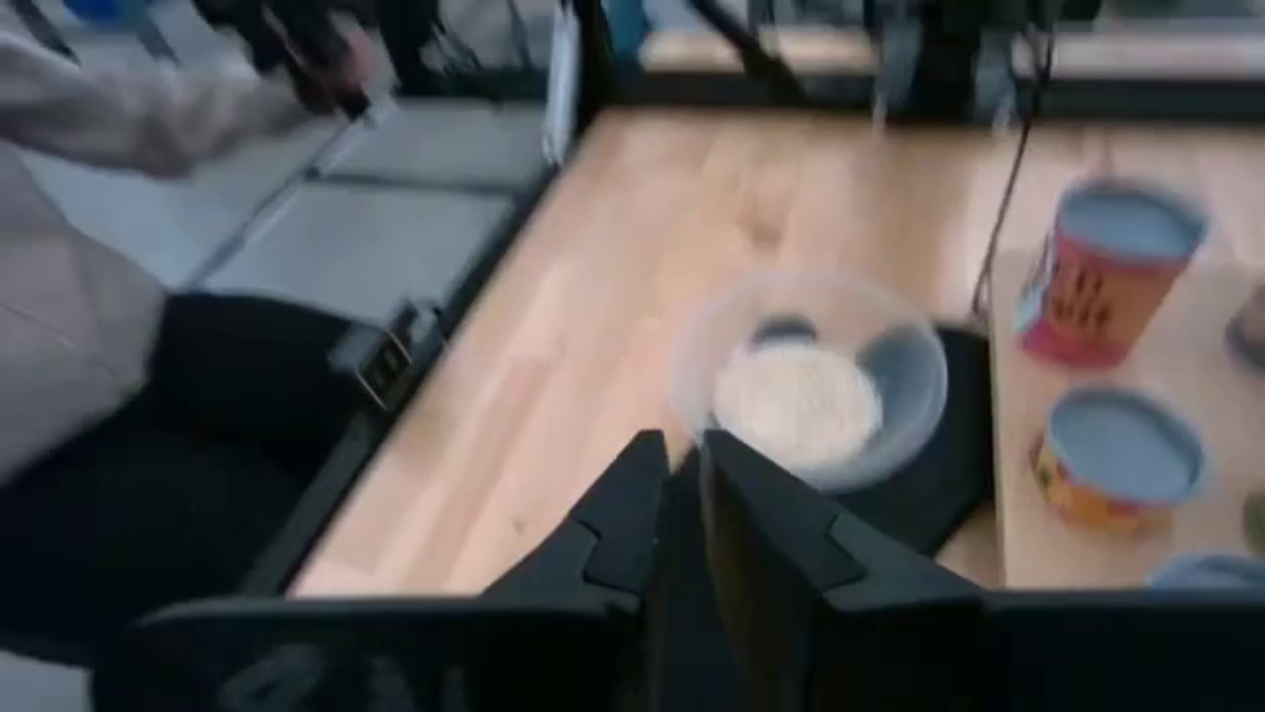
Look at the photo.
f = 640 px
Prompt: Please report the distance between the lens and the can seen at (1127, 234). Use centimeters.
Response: 31

